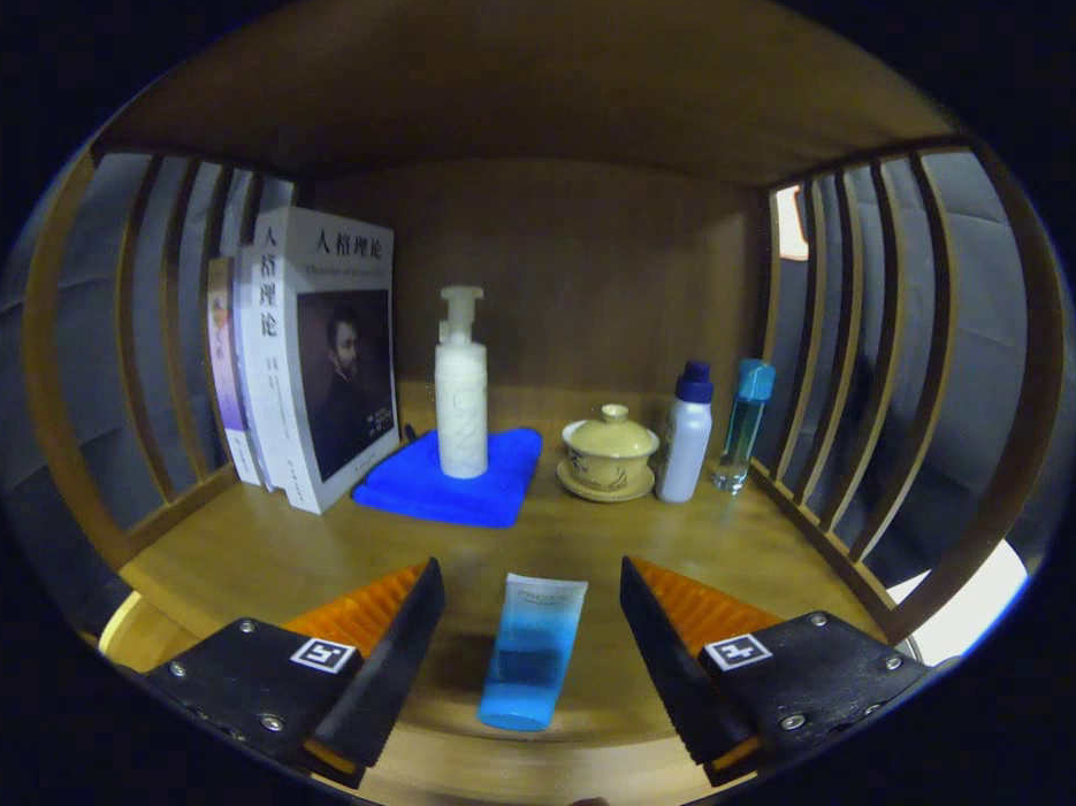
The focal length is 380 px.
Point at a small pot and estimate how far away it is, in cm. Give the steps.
Location: (612, 445)
Endpoints: (567, 455), (658, 443)
Span in pixels = sqrt((658 - 567)^2 + (455 - 443)^2) = 92 px
Physical span: about 7.5 cm
Depth = focal length * physical span / span in pixels = 380 * 7.5 / 92 = 31.0 cm
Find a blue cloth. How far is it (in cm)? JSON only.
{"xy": [407, 488], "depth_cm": 28.0}
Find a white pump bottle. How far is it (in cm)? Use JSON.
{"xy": [458, 353], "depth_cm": 28.6}
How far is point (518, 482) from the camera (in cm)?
30.6
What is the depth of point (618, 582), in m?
0.21
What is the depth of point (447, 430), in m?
0.30
